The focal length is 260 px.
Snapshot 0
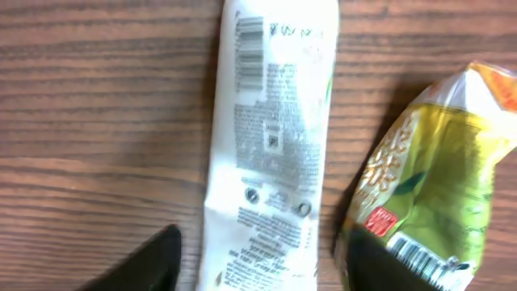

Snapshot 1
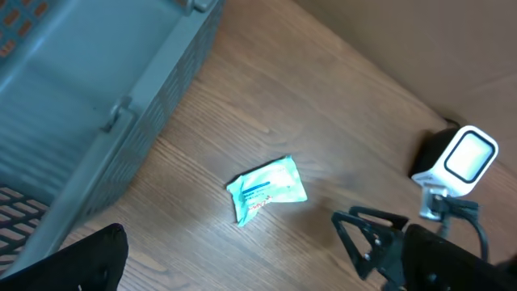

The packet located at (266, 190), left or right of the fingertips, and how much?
1.2 centimeters to the right

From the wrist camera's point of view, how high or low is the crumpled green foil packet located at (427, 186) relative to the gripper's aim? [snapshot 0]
0.2 centimeters up

